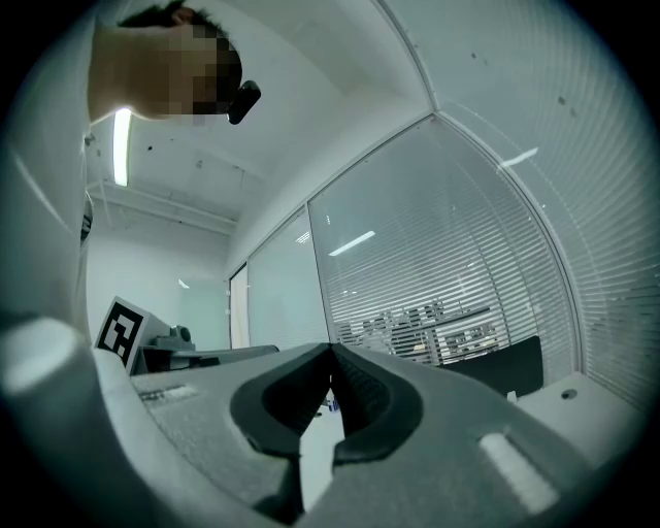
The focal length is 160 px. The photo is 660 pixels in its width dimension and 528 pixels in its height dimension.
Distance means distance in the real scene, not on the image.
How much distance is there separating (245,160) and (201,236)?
1.783 meters

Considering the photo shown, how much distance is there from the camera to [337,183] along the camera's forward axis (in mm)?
1105

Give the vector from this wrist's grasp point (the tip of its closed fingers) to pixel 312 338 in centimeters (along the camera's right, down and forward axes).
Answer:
(-10.7, 46.5, 88.9)

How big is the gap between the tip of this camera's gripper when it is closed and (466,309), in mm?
689

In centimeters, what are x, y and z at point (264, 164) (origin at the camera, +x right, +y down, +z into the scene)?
(-100.0, -151.3, 204.9)

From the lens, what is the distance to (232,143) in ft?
5.328

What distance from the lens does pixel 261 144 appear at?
1775 mm

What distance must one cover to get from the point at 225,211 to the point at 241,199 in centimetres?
48.9

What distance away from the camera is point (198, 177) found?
6.312 feet

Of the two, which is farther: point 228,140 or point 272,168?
point 272,168

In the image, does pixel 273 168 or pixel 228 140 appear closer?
pixel 228 140

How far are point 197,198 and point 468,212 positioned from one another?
362.2cm

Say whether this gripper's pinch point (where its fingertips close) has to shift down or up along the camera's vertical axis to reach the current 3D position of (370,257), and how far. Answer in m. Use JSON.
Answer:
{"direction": "up", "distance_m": 0.084}

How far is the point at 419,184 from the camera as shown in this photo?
69.6 cm

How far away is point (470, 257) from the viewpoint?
0.509 meters

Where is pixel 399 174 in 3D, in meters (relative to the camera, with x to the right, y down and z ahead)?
(0.399, -0.504, 0.775)

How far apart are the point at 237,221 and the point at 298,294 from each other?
8.421 feet

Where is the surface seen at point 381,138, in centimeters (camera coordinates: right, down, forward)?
(35.7, -86.6, 88.3)

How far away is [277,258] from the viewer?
1490 millimetres

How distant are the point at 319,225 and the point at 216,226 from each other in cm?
282.4

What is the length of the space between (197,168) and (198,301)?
2164 millimetres

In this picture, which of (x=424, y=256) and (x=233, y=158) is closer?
(x=424, y=256)

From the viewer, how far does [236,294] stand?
224.2cm

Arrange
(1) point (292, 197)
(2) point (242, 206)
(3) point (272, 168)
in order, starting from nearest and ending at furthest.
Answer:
1. (1) point (292, 197)
2. (3) point (272, 168)
3. (2) point (242, 206)

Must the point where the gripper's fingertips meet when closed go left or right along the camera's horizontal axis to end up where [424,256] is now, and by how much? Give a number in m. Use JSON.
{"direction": "right", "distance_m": 0.438}

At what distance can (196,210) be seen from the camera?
2355mm

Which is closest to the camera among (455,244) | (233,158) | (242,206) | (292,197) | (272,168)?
(455,244)
